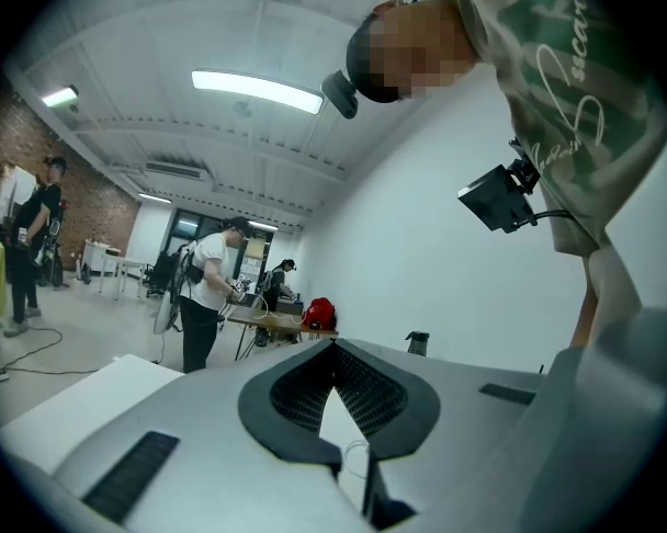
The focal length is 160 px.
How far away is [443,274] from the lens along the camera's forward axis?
2.421 ft

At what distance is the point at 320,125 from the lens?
5.201 feet

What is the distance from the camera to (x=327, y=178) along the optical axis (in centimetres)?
229.7

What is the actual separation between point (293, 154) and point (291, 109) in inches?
27.10

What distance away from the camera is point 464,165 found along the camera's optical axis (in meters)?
0.670

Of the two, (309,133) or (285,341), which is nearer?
(309,133)

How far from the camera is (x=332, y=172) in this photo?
2.276 metres

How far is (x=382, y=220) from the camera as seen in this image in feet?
4.324

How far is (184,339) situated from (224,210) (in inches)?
168.01

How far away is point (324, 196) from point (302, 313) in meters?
2.322

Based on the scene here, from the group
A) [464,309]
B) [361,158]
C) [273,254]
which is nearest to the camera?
[464,309]

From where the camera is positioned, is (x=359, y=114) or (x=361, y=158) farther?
(x=361, y=158)

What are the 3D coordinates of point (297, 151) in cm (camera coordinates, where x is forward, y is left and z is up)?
(206.5, 51.4, 165.6)

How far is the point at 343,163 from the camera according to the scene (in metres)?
2.195

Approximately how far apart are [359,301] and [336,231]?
119.3 centimetres

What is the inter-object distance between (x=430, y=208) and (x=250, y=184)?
351.8 centimetres

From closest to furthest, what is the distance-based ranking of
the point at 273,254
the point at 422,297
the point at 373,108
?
1. the point at 422,297
2. the point at 373,108
3. the point at 273,254

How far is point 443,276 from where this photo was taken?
28.86 inches

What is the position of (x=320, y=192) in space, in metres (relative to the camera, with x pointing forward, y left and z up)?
(3.081, 0.248, 1.461)

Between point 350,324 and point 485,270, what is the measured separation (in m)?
1.097

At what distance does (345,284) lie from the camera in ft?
5.498

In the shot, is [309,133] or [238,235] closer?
[238,235]

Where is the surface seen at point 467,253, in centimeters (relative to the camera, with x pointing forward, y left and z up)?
(63.6, -61.1, 5.2)
